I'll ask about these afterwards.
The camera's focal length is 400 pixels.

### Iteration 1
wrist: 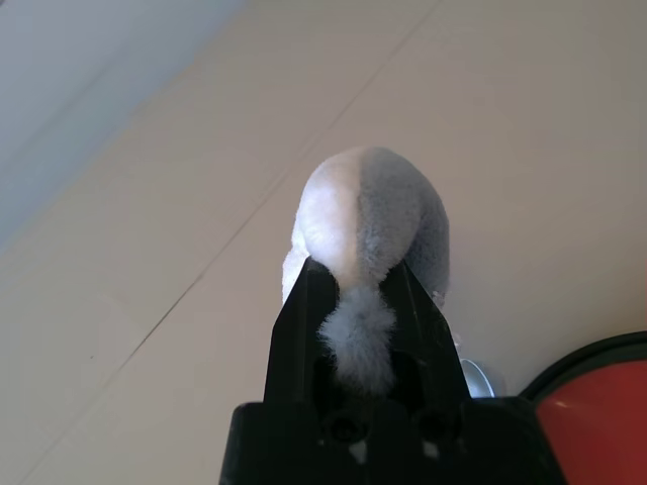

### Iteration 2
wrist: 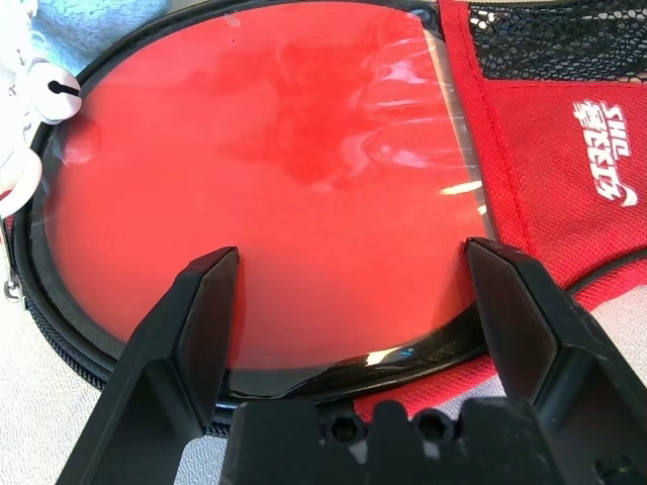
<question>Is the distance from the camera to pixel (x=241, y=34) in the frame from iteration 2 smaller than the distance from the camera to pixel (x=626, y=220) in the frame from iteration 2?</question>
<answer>no</answer>
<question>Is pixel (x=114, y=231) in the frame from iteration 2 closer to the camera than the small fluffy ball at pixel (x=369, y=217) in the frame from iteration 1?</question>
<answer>no</answer>
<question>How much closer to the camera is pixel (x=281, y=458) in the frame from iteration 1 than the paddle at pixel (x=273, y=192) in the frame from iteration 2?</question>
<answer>7.4 centimeters</answer>
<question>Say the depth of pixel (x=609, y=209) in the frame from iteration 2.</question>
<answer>about 11.9 centimeters</answer>
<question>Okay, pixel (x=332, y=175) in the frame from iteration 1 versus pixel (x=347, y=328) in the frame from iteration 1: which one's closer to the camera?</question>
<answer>pixel (x=347, y=328) in the frame from iteration 1</answer>
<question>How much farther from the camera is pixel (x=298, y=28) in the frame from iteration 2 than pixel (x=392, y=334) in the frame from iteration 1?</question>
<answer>7.2 centimeters</answer>
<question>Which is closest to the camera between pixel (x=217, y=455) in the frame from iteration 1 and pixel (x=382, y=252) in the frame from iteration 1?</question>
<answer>pixel (x=382, y=252) in the frame from iteration 1</answer>
